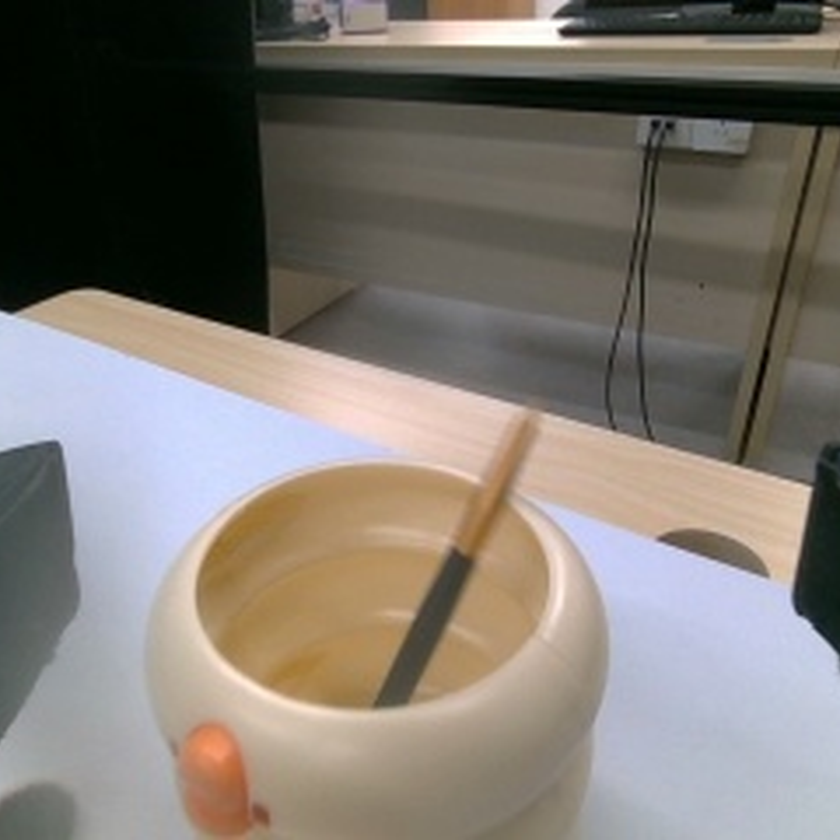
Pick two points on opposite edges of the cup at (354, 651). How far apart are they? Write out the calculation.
Actual size ≈ 9.5 cm
Endpoints: (148, 651), (607, 651)
Apparent size = 607 - 148 = 459 px
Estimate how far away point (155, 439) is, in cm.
40.3
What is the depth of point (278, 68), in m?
1.166
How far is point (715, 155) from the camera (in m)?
1.237
